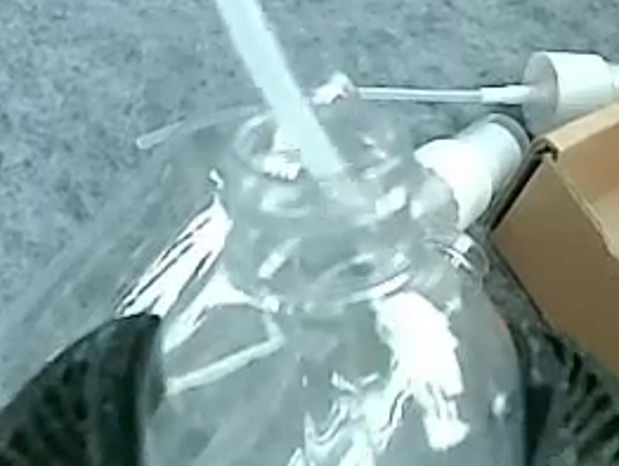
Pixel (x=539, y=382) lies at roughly 4.4 inches from the camera.
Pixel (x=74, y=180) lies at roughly 10.0 inches from the camera.
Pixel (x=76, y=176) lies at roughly 10.1 inches from the camera.
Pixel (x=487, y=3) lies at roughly 12.1 inches from the camera.
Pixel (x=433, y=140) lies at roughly 11.0 inches from the camera.
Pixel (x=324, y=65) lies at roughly 11.3 inches from the camera.
